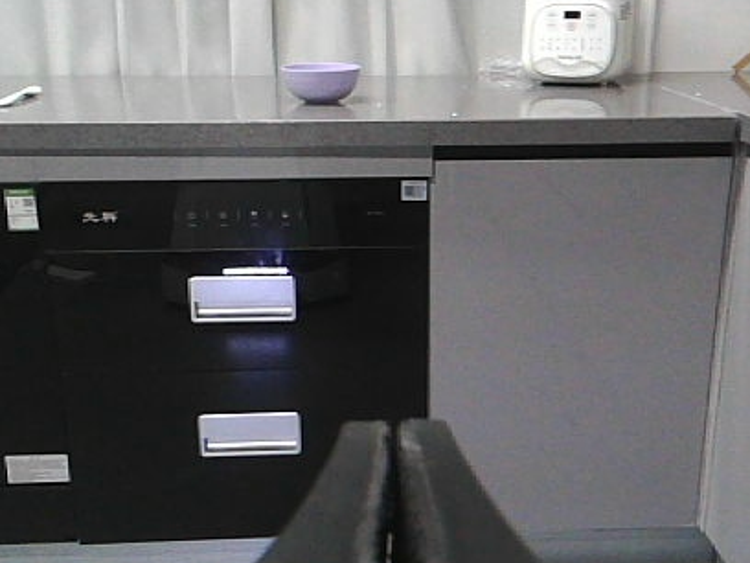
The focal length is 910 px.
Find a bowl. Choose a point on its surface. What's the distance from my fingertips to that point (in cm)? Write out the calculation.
Where the fingertips would meet: at (397, 488), depth ~ 12.0 cm
Bowl: at (320, 80), depth ~ 146.0 cm
Forward = object depth - fingertip depth = 146.0 - 12.0 = 134.0 cm
Right of the fingertips ~ -12.2 cm
Down from the fingertips ~ -31.9 cm
Total distance = sqrt(forward**2 + right**2 + down**2) = sqrt(134.0**2 + (-12.2)**2 + (-31.9)**2) = 138.3 cm
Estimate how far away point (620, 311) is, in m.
1.465
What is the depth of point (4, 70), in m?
1.917
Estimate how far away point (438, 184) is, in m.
1.387
